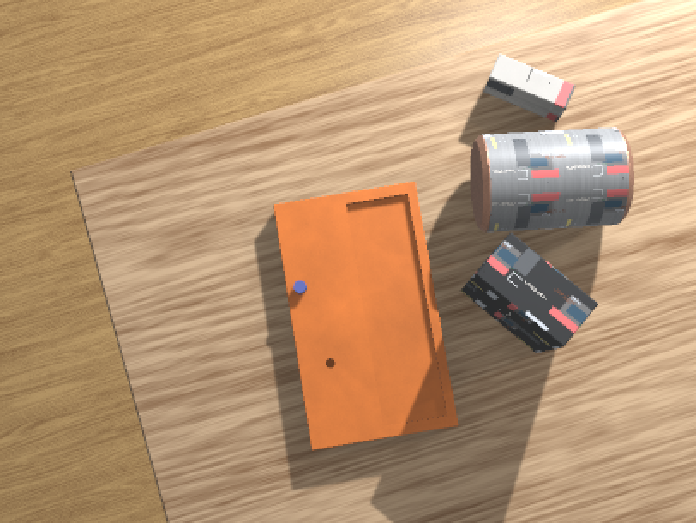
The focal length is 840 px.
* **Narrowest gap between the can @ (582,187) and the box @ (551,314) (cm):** 1.2
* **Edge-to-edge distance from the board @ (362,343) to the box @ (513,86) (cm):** 9.8
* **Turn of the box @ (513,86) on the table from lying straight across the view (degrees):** 24
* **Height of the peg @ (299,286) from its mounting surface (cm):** 0.8
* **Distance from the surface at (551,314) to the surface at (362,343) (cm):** 15.0
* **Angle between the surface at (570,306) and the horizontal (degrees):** 0
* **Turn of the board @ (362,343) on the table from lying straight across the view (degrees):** 81
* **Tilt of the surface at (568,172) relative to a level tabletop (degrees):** 6
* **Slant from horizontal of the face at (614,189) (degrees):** 29
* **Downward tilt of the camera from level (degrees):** 81
